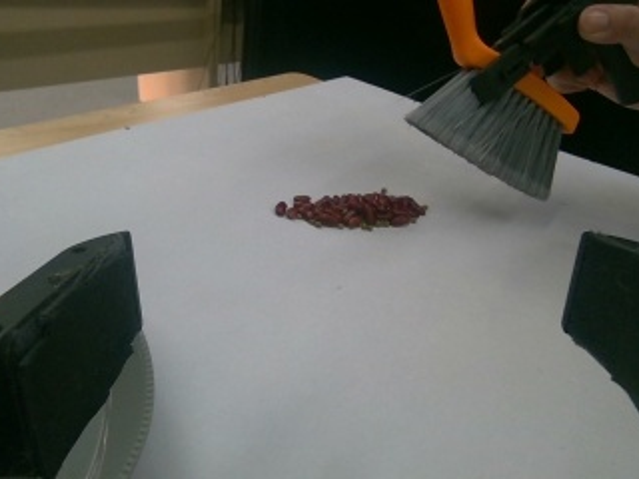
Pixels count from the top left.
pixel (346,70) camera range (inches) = 45.1
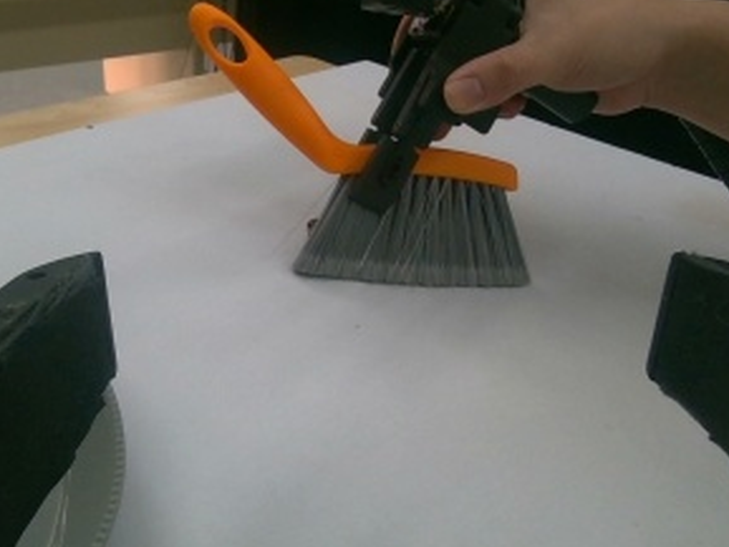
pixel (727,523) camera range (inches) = 9.0
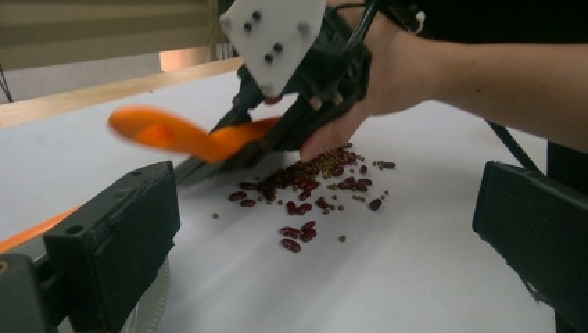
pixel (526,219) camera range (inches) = 3.0
